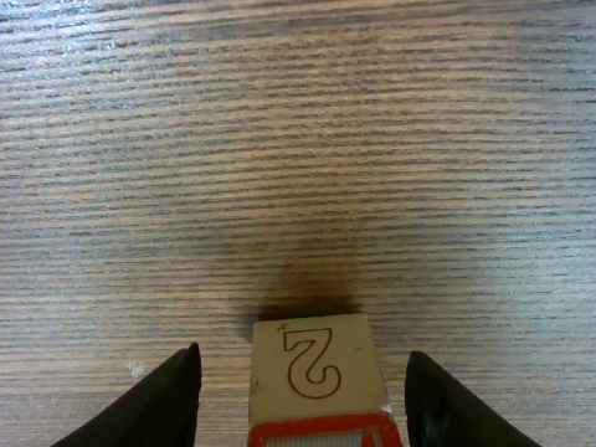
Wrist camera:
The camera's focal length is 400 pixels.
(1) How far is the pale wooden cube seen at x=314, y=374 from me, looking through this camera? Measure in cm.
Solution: The camera is 9.0 centimeters from the pale wooden cube seen at x=314, y=374.
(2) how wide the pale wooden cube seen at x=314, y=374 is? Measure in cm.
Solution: About 2.9 centimeters across.
